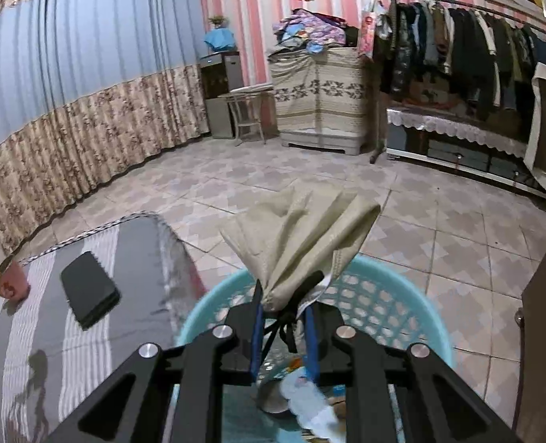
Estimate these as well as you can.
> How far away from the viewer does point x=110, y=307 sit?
It's roughly 257 mm from the lens.
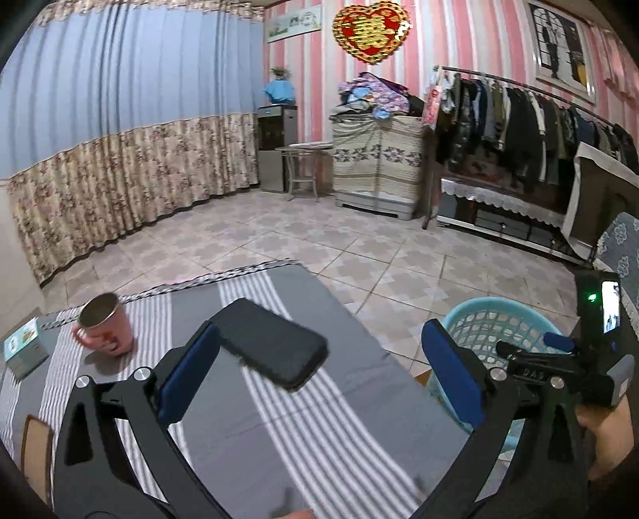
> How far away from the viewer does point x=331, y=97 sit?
It's roughly 2283 mm from the lens.
